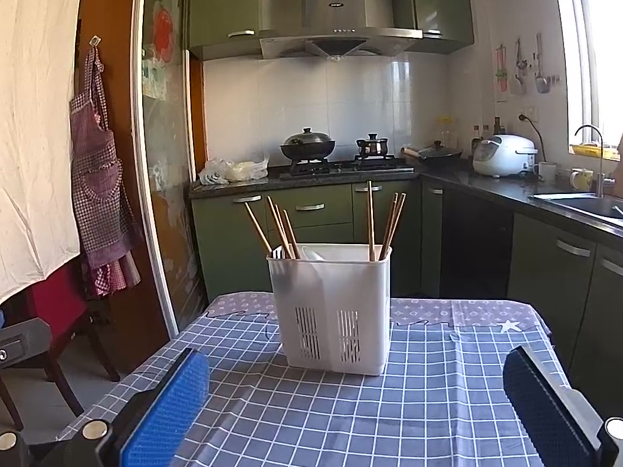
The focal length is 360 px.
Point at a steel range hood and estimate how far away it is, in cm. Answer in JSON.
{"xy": [336, 28], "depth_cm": 178.6}
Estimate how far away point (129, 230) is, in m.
1.27
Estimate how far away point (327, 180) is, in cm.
192.8
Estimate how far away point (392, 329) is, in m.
0.57
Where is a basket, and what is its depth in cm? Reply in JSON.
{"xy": [333, 296], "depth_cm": 42.4}
